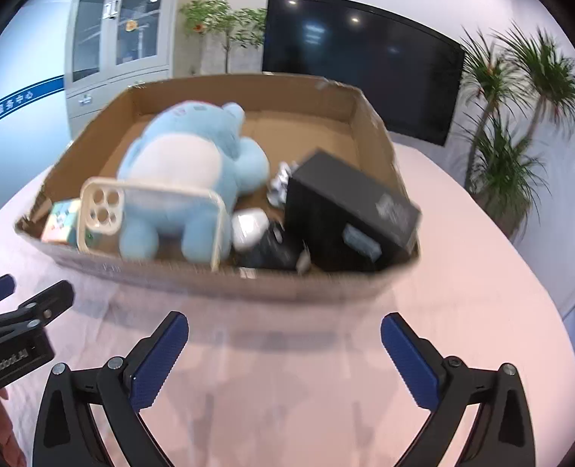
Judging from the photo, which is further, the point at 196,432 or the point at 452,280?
the point at 452,280

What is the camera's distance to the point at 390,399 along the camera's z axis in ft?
0.471

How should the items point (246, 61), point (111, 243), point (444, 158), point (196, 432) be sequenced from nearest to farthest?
point (196, 432), point (111, 243), point (246, 61), point (444, 158)

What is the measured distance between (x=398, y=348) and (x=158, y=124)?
28.6 cm

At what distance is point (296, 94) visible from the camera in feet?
1.190

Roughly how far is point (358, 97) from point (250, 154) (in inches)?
9.64

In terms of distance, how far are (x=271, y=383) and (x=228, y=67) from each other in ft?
4.816

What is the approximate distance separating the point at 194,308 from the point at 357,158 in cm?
30.7

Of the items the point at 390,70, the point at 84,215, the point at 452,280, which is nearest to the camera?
the point at 84,215

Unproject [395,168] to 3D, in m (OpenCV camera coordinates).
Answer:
(0.112, -0.068, 0.218)

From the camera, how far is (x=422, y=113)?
3.285ft

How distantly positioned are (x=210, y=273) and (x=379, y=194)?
0.443ft

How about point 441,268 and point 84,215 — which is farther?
point 441,268

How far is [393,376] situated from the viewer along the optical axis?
161mm

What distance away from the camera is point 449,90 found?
0.878 meters

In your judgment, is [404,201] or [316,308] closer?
[404,201]

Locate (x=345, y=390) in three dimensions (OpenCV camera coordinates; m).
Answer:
(0.047, 0.124, 0.151)

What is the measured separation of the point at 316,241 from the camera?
18.9 cm

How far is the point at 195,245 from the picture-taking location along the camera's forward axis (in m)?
0.189

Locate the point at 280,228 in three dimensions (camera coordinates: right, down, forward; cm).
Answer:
(-0.6, -0.5, 19.3)

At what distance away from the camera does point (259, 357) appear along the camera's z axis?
0.168 meters

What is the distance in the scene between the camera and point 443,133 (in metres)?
1.053

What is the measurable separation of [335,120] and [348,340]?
14.67 inches
